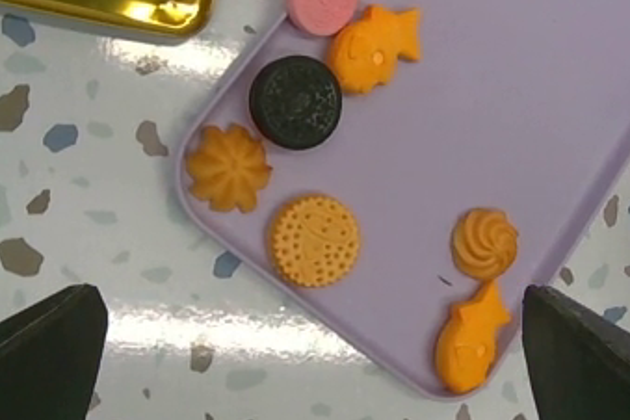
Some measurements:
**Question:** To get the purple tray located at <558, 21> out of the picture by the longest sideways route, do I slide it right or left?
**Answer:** left

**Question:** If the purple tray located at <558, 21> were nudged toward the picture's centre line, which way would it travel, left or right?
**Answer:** left

